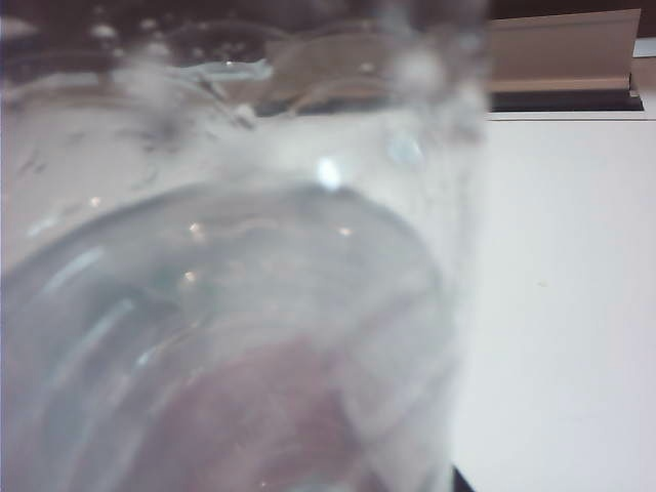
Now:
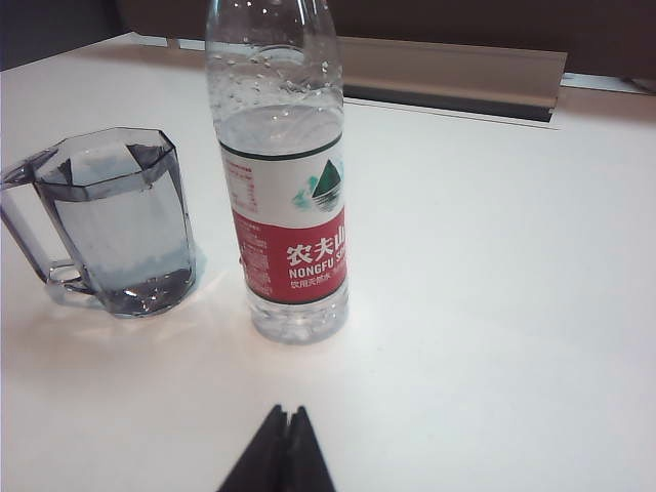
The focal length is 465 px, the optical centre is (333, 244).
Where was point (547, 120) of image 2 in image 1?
[638, 107]
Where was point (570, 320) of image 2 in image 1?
out of view
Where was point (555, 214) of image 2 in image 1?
out of view
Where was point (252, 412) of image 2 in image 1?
out of view
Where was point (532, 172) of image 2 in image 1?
out of view
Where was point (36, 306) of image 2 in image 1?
out of view
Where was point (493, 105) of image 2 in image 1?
[546, 97]
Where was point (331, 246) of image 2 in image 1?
out of view
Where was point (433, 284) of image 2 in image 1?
out of view
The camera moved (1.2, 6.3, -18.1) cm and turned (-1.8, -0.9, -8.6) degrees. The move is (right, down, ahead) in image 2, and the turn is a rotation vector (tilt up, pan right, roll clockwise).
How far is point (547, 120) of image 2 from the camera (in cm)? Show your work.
Match in image 1: (638, 107)
Lens distortion: small
With the camera's turn undone = (638, 107) rotated by (1.8, 0.9, 8.6) degrees = (670, 138)
Disparity in x = 670 - 547 = 123 px
Pixels from centre = 670 - 333 = 337 px
Depth = (focal length * move right - pixels from centre * move ahead) / disparity = (465 * 1.2 - 337 * (-18.1)) / 123 = (558 - (-6099.7)) / 123 = 6657.7 / 123 = 54.1 cm
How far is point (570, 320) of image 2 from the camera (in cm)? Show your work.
Match in image 1: out of view, so can't triangulate
Depth by eye ~ 28.8 cm
